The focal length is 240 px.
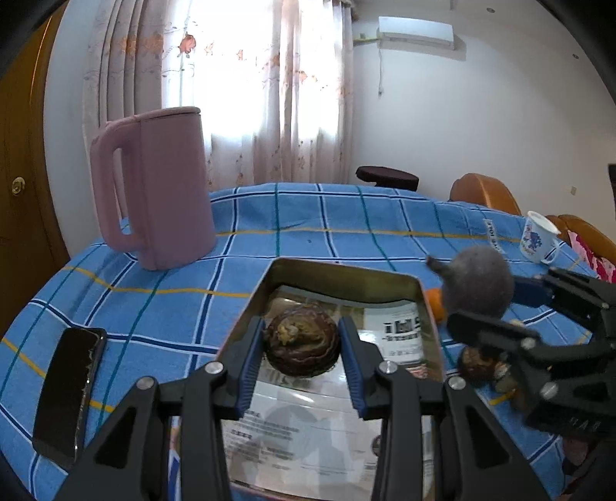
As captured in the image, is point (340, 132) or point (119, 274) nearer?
point (119, 274)

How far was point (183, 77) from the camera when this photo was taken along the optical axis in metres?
0.647

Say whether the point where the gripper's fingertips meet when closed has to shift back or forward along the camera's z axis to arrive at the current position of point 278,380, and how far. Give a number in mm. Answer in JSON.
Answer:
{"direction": "forward", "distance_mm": 36}

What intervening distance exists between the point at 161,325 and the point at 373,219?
14.29 inches

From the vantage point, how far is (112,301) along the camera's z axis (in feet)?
0.720

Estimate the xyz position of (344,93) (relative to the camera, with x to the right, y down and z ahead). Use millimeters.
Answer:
(434, -1693, 1863)

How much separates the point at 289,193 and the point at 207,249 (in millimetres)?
177

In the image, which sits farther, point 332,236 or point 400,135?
point 400,135

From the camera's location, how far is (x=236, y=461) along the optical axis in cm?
10.7

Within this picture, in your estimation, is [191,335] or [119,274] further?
[119,274]

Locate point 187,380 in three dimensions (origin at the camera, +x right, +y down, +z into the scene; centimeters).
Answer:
(-3.9, 4.1, 6.8)

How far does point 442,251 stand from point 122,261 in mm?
521

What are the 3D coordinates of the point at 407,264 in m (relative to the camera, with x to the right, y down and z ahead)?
(0.154, 0.002, 0.315)

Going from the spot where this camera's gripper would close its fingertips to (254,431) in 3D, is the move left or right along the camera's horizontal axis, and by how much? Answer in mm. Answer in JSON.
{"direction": "left", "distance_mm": 31}

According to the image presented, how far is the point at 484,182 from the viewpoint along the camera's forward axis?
1127 mm

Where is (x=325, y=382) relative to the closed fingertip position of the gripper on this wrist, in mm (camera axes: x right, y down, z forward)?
(20, 58, 36)

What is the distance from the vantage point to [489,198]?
3.442 feet

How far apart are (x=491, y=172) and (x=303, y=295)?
267.1 cm

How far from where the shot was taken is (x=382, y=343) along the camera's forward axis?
0.198 m

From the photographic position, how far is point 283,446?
120 millimetres

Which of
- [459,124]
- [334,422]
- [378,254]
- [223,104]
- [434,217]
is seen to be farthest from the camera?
[459,124]

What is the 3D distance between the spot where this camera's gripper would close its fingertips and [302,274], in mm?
113

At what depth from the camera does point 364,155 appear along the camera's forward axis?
2355mm

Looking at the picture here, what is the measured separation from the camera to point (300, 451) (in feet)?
0.386

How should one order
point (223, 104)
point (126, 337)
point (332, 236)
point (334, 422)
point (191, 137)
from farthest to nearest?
point (223, 104), point (332, 236), point (191, 137), point (126, 337), point (334, 422)

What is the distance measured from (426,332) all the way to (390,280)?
65 mm

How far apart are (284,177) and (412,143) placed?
1588 mm
